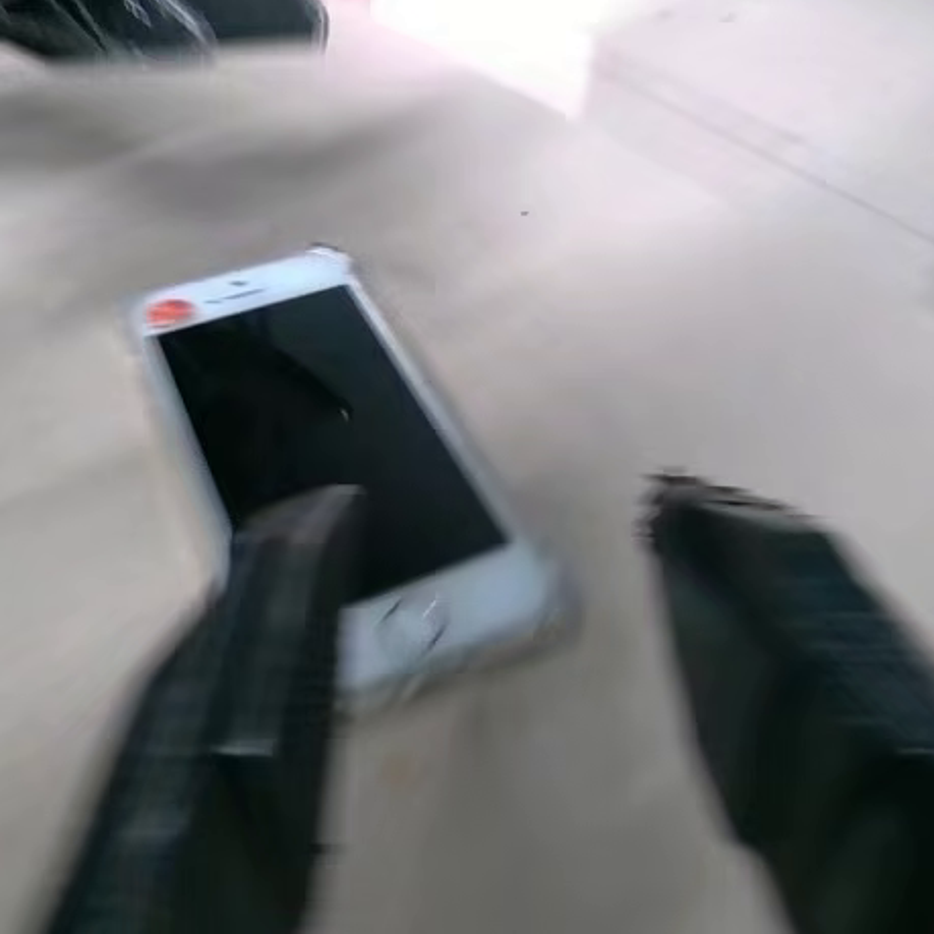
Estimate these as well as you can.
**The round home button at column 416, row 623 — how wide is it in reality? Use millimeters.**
14 mm

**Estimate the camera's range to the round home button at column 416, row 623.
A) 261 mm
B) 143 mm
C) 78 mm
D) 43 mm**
B)

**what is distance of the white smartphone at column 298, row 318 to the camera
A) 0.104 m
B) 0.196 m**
B)

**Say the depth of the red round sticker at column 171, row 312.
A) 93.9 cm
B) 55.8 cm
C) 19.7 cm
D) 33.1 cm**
C)

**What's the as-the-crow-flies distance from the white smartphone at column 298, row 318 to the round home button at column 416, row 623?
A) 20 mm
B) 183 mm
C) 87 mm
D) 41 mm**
C)

